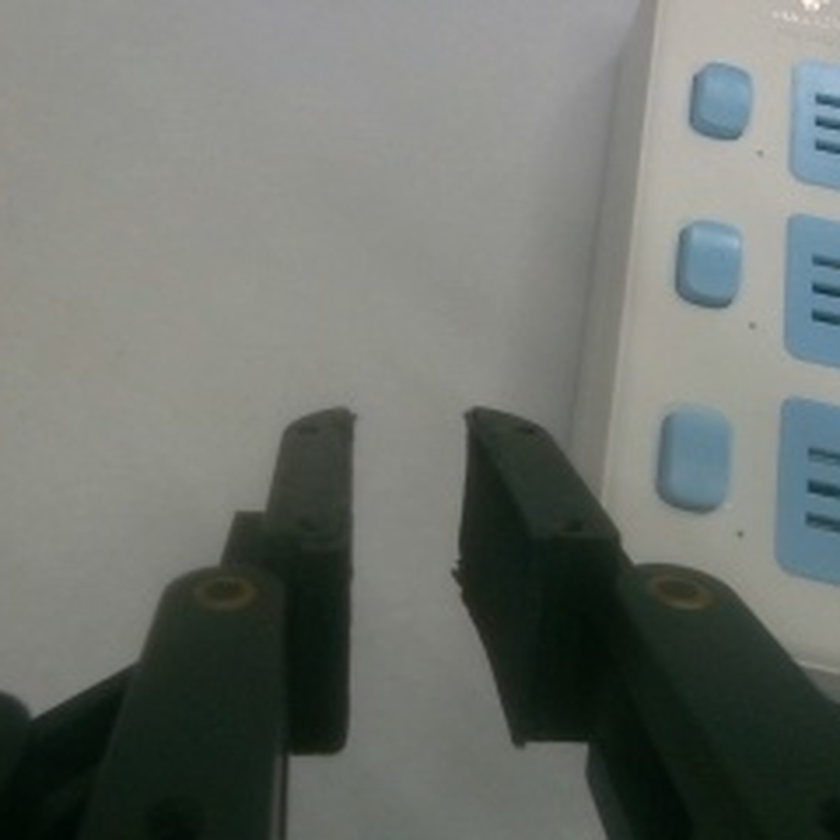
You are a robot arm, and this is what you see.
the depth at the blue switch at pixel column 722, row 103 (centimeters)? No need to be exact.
It's about 16cm away.
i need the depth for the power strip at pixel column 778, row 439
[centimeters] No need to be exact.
It's about 14cm away.
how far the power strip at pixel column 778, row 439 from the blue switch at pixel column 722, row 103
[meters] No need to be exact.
Around 0.08m, point to point.
